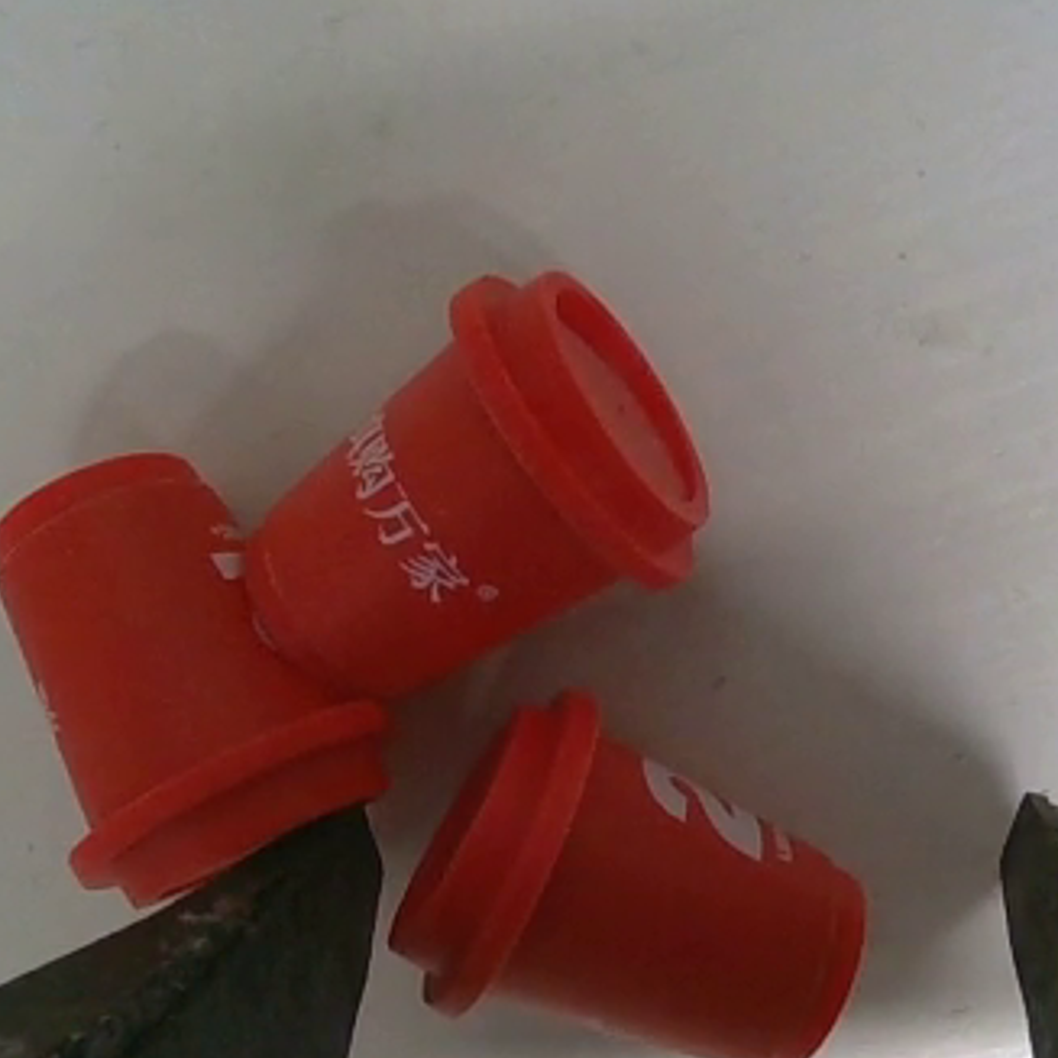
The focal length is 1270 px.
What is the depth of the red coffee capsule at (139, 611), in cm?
13.4
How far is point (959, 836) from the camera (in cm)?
14.9
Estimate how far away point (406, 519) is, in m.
0.120
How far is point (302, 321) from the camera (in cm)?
14.7
